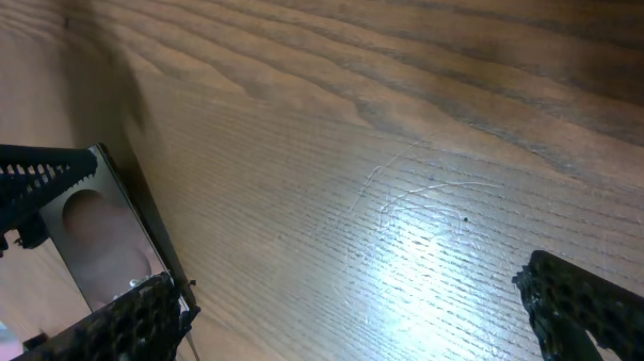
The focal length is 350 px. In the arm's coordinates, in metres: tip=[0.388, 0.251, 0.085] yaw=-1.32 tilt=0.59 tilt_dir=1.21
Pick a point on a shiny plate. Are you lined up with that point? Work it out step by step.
Shiny plate: at (101, 233)
Spot straight below the gripper: (426, 220)
Error right in the image: about -0.272 m
Error up in the image: about -0.044 m
Image right, in the arm's axes = (cos(yaw), sin(yaw)) = (cos(-1.32), sin(-1.32)) = (0.248, -0.969)
Image up, in the arm's axes = (-sin(yaw), cos(yaw)) = (0.969, 0.248)
Move = error right * image right + error up * image up = -0.272 * (0.248, -0.969) + (-0.044) * (0.969, 0.248) = (-0.110, 0.253) m
Target = tip + move = (0.388, 0.251) + (-0.110, 0.253) = (0.278, 0.504) m
Distance to move = sqrt((-0.110)^2 + 0.253^2) = 0.276 m
Lined up (within 0.02 m)? 0.276 >= 0.02, so no
